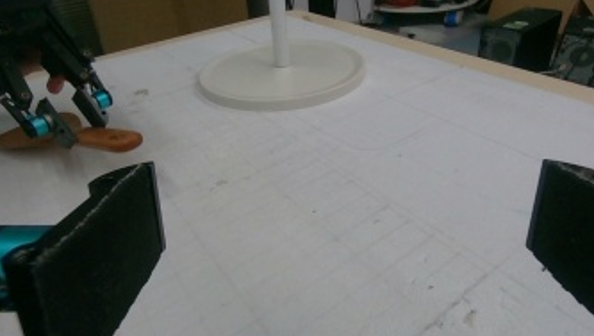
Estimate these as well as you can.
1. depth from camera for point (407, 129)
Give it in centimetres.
approx. 35.9cm
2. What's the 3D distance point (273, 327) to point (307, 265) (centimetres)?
approx. 4.4cm
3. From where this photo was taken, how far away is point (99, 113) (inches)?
approx. 13.0in
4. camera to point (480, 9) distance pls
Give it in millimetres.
approx. 3078mm
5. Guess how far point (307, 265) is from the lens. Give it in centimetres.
approx. 23.6cm
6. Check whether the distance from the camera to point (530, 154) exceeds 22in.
no
